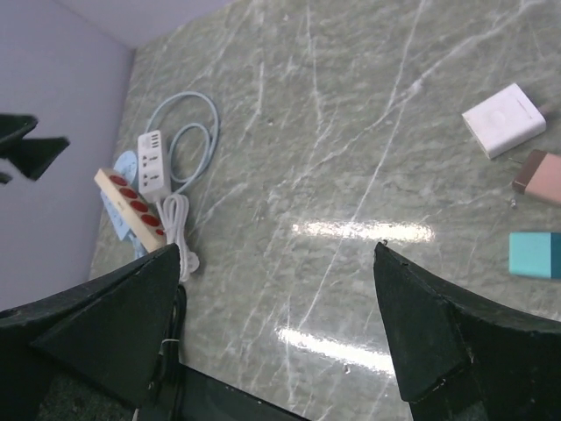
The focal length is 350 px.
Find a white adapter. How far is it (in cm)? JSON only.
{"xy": [501, 119], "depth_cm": 34.3}
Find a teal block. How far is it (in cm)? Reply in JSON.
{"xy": [532, 254], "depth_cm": 31.2}
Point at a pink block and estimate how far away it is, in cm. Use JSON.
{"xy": [539, 178], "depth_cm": 32.0}
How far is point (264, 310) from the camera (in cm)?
50.3
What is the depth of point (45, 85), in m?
0.784
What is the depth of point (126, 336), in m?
0.101
